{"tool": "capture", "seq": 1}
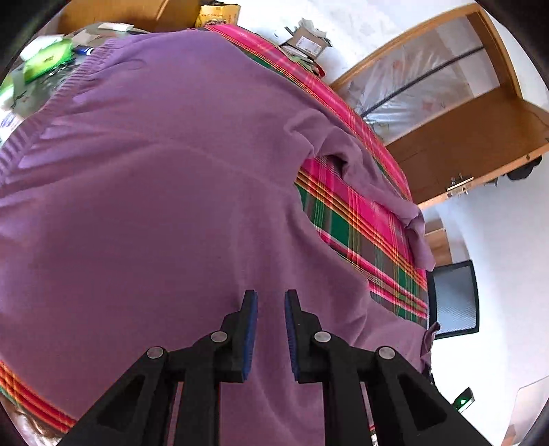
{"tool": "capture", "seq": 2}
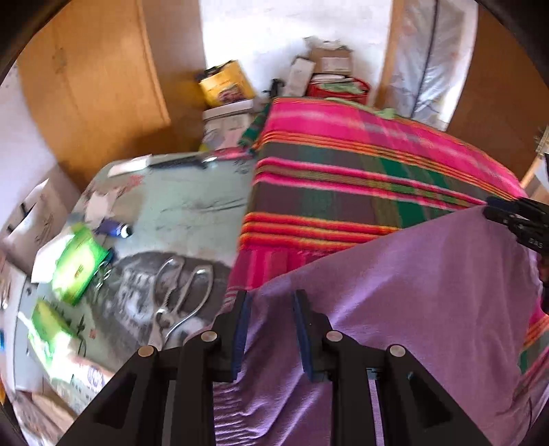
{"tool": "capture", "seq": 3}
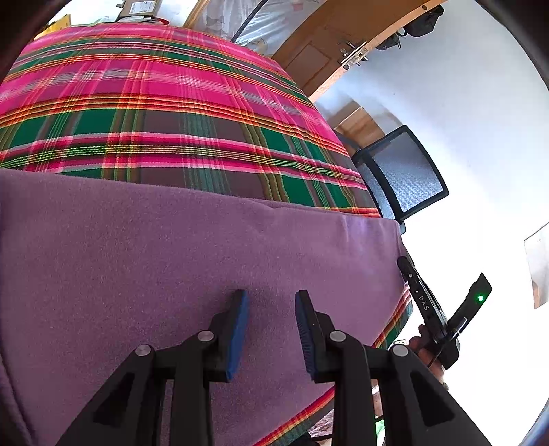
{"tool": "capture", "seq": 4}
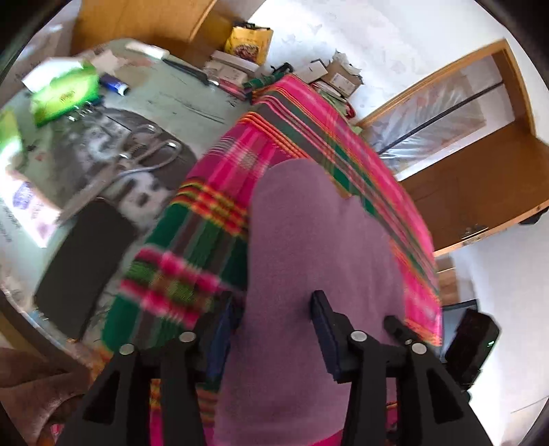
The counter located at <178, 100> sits 32.0 cm from the camera.
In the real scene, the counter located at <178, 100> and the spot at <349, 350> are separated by 46.3 cm, point to point.
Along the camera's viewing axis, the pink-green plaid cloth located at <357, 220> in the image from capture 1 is 28.2 cm out.
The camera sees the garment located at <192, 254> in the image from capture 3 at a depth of 11.9 cm.
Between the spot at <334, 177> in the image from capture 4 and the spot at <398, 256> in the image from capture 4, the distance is 21.1 cm.
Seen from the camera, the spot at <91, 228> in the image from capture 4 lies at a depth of 17.9 cm.
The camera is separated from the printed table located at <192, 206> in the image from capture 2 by 34.9 cm.
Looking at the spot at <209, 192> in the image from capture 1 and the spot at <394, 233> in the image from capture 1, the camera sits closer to the spot at <209, 192> in the image from capture 1.
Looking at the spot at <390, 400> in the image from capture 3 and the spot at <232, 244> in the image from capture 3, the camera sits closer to the spot at <390, 400> in the image from capture 3.
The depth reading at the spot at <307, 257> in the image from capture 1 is 18.3 cm.
